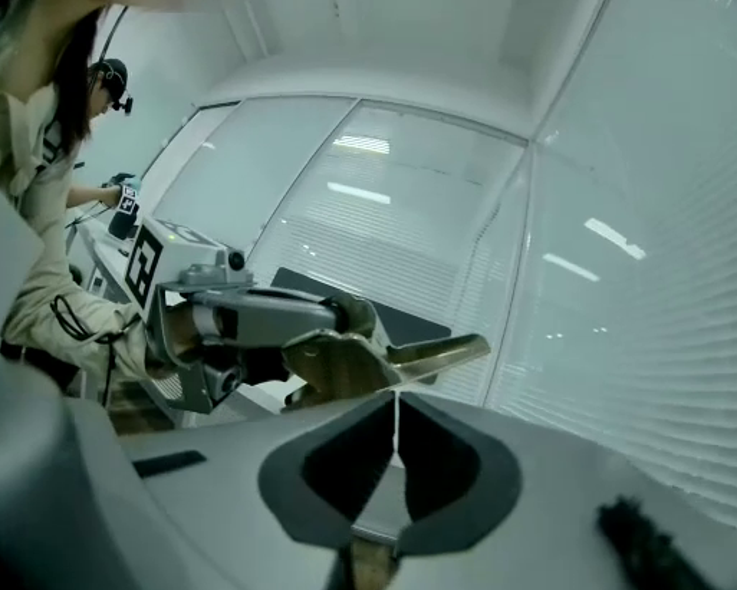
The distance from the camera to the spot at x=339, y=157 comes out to 1024 mm.
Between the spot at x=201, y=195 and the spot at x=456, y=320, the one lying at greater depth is the spot at x=201, y=195.
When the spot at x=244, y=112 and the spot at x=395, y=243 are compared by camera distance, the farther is the spot at x=244, y=112.
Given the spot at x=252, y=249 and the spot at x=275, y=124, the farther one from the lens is the spot at x=275, y=124.
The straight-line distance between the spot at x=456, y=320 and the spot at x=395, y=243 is 400 mm.
